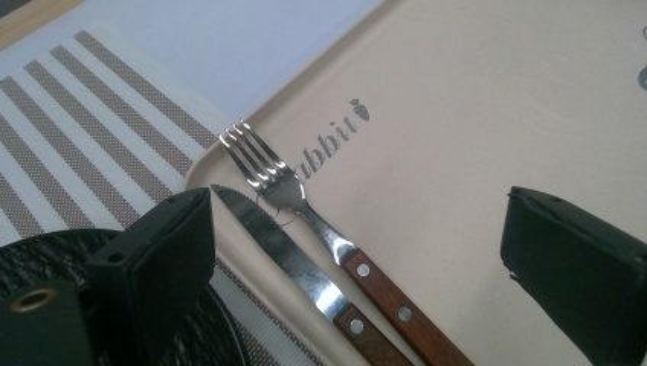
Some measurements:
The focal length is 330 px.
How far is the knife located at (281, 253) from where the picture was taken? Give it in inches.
7.0 inches

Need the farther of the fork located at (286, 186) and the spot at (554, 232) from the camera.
the fork located at (286, 186)

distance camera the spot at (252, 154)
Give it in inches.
8.3 inches

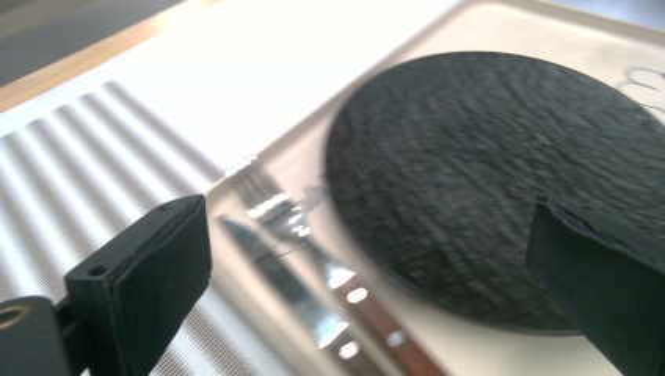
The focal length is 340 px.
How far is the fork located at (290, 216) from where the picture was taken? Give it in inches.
8.5 inches

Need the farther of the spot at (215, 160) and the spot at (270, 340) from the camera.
the spot at (215, 160)

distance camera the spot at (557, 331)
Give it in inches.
6.1 inches

